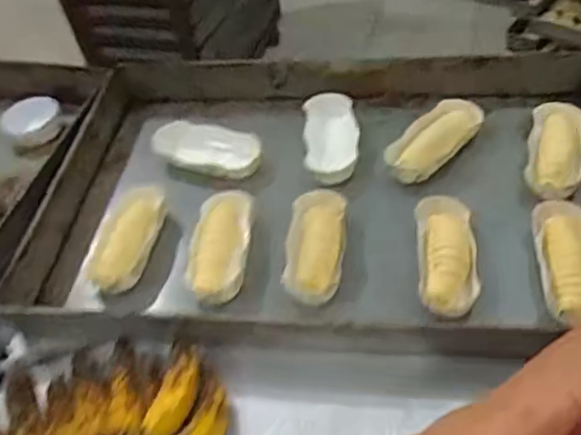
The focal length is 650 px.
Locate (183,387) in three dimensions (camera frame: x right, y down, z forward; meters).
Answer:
(-0.095, 0.151, 0.580)

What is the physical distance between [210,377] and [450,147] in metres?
0.394

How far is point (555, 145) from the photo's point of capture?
74.7 centimetres

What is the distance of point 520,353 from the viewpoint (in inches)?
23.08

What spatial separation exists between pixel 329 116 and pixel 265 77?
0.103 meters

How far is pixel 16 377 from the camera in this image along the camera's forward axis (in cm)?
60.1

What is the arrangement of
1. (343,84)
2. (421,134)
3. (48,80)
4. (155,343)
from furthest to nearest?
(48,80), (343,84), (421,134), (155,343)

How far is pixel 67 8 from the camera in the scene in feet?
6.640

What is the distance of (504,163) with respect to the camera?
790mm

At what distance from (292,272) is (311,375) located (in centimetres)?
10.6

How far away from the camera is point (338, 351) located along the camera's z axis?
0.646 m

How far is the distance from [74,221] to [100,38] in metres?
1.439

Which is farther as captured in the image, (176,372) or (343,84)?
(343,84)

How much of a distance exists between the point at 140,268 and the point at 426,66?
432 mm

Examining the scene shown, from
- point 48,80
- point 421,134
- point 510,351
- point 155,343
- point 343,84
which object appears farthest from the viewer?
point 48,80

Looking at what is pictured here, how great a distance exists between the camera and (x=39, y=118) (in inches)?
36.81

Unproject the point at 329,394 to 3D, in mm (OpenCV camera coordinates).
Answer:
(37, 169, 618)

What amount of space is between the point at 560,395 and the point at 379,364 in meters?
0.257

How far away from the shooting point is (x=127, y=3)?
6.400 ft

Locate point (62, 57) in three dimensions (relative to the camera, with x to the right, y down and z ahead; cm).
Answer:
(-76.3, -53.5, 220.1)

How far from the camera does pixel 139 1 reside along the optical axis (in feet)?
6.378

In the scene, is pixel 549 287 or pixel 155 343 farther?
pixel 155 343

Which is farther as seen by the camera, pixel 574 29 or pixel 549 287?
pixel 574 29
